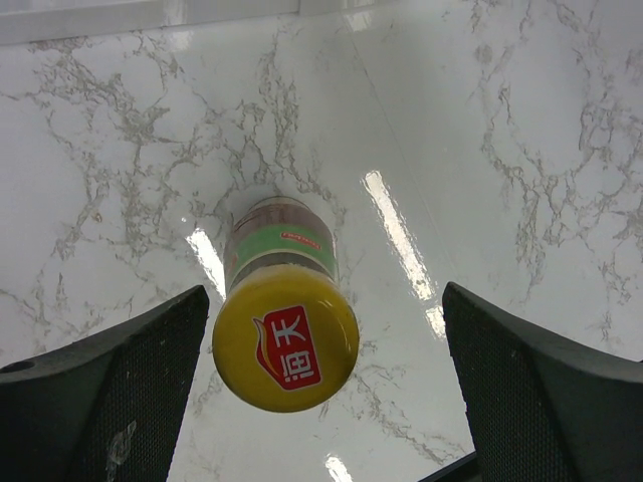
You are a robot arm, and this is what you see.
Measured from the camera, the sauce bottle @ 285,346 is 9 cm away.
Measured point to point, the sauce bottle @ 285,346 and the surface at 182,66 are 23 cm apart.
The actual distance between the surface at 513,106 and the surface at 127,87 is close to 26 cm.
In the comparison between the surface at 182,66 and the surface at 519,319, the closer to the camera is the surface at 519,319.
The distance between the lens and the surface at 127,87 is 24 cm.
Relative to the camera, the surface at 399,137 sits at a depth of 27 cm.
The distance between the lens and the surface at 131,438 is 9 cm.
